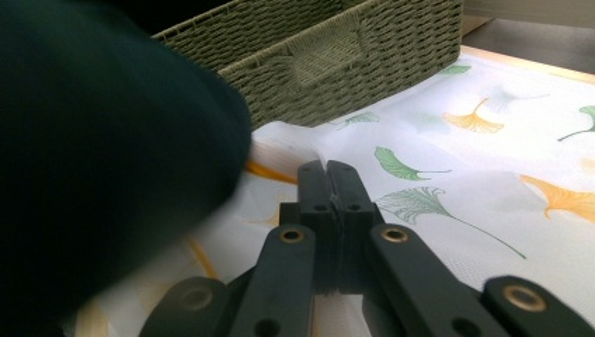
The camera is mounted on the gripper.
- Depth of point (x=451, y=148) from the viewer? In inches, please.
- 11.3 inches
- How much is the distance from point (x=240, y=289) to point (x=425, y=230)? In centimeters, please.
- 20.8 centimeters
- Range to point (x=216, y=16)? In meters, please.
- 0.471 meters
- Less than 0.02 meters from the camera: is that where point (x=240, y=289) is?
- No
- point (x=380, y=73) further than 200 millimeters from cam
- Yes
